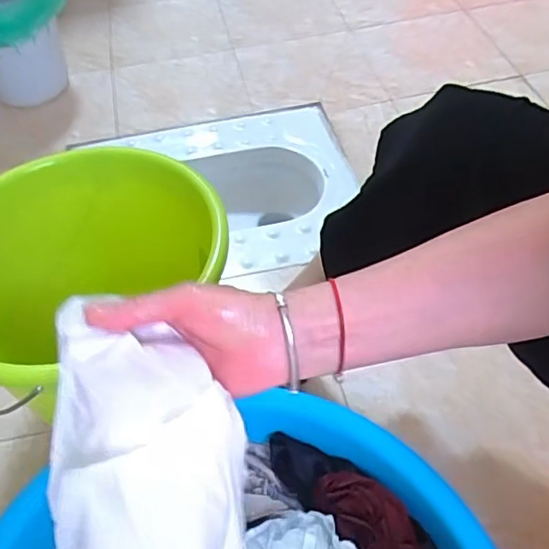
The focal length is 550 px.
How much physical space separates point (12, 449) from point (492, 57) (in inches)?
50.97

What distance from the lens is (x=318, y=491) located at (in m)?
0.57

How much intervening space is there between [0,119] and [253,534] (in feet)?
3.31

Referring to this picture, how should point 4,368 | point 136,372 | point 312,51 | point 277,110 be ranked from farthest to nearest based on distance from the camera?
point 312,51 > point 277,110 > point 4,368 > point 136,372

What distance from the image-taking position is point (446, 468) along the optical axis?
0.73 metres

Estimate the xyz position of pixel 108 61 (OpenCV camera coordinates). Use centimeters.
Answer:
(-40.4, -51.6, 129.0)

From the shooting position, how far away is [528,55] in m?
1.33

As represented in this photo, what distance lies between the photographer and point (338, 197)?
102.4 centimetres

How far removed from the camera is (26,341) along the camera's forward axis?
76.3 cm

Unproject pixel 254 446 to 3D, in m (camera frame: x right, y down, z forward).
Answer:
(-0.024, 0.196, 0.631)

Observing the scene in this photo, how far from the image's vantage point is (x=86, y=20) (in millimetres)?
1360

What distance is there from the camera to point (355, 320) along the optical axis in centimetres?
33.8

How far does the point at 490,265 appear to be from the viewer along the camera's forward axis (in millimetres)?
329

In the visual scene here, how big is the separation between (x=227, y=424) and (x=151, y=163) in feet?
1.37

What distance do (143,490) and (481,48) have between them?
1.38 m

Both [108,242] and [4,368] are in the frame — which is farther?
[108,242]

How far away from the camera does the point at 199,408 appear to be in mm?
312

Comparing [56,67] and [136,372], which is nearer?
[136,372]

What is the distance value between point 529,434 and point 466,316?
495mm

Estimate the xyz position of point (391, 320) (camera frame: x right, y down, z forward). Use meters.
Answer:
(0.071, 0.028, 0.337)

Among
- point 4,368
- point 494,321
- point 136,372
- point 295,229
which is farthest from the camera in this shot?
point 295,229

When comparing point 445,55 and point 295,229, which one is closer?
point 295,229

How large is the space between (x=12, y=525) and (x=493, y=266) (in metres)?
0.52
